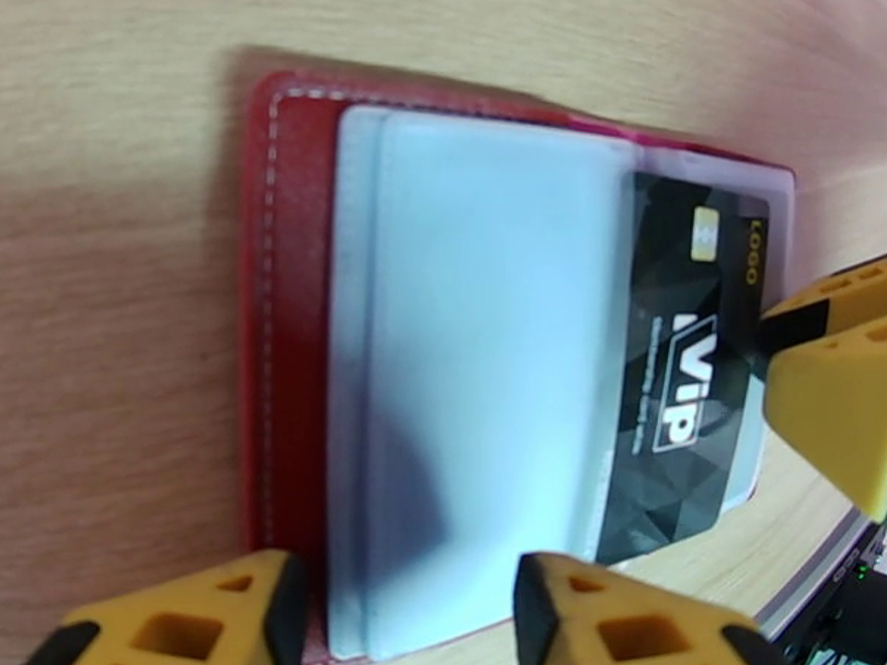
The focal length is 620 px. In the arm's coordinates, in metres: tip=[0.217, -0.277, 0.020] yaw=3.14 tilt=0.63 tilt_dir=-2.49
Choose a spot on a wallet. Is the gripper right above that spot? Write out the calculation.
Wallet: pixel (439, 319)
Spot straight below the gripper: (394, 561)
Gap right in the image ≈ 0.007 m
Gap up in the image ≈ 0.042 m
Image right, in the arm's axes = (cos(yaw), sin(yaw)) = (cos(3.14), sin(3.14)) = (-1.000, 0.002)
Image up, in the arm's axes = (-sin(yaw), cos(yaw)) = (-0.002, -1.000)
Move = gap right * image right + gap up * image up = 0.007 * (-1.000, 0.002) + 0.042 * (-0.002, -1.000) = (-0.007, -0.042) m
Target = tip + move = (0.217, -0.277) + (-0.007, -0.042) = (0.210, -0.319) m
Distance to move = sqrt((-0.007)^2 + (-0.042)^2) = 0.043 m
Lined up (within 0.02 m)? 0.043 >= 0.02, so no
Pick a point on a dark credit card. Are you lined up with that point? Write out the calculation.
Dark credit card: pixel (701, 238)
Spot straight below the gripper: (394, 561)
Gap right in the image ≈ 0.073 m
Gap up in the image ≈ 0.053 m
Image right, in the arm's axes = (cos(yaw), sin(yaw)) = (cos(3.14), sin(3.14)) = (-1.000, 0.002)
Image up, in the arm's axes = (-sin(yaw), cos(yaw)) = (-0.002, -1.000)
Move = gap right * image right + gap up * image up = 0.073 * (-1.000, 0.002) + 0.053 * (-0.002, -1.000) = (-0.073, -0.053) m
Target = tip + move = (0.217, -0.277) + (-0.073, -0.053) = (0.144, -0.330) m
Distance to move = sqrt((-0.073)^2 + (-0.053)^2) = 0.090 m
Lined up (within 0.02 m)? 0.090 >= 0.02, so no
